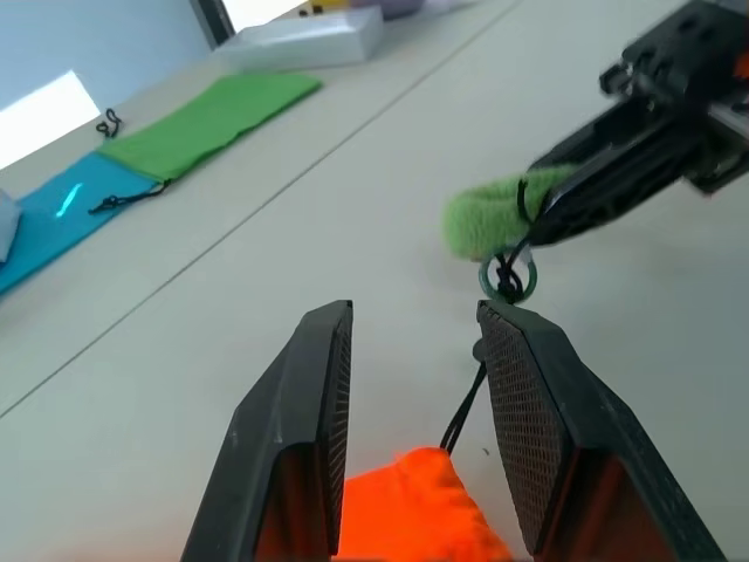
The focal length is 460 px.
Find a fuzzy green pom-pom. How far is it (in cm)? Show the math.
Location: (482, 221)
Opposite edges: (498, 180), (525, 233)
Span in the image = sqrt((525 - 498)^2 + (233 - 180)^2) = 59 px
Real span: about 2.3 cm
Distance from the camera = focal length * real span / span in the image = 460 * 2.3 / 59 = 17.9 cm
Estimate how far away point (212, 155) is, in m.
0.418
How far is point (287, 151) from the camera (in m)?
0.389
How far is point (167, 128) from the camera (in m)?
0.477
